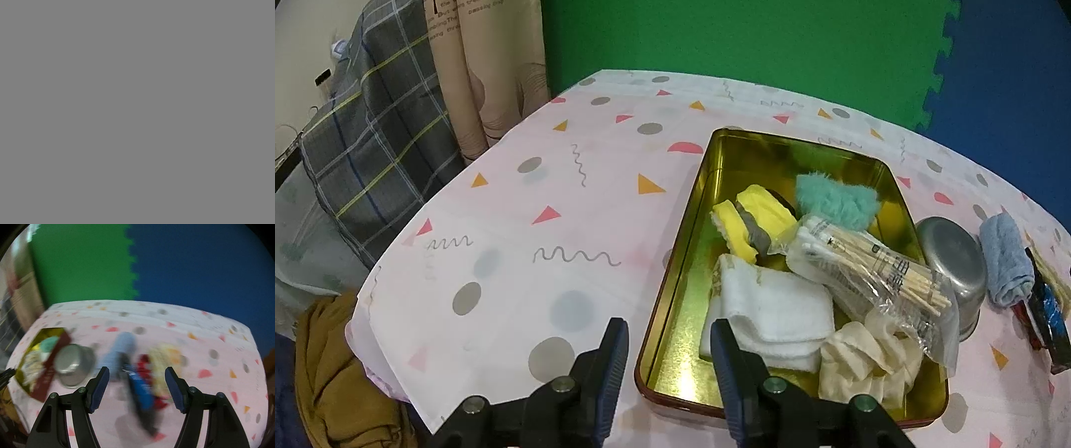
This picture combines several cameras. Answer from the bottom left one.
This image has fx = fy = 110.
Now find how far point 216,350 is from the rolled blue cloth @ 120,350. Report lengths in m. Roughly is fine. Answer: Around 0.26 metres
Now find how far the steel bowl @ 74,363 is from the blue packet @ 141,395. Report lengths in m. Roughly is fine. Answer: Around 0.15 metres
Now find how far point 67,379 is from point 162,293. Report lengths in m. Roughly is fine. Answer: Around 0.42 metres
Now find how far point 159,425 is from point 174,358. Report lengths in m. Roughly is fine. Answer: Around 0.14 metres
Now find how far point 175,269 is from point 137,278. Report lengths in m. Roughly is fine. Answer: Around 0.15 metres
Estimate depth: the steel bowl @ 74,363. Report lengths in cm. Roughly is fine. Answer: Around 20 centimetres
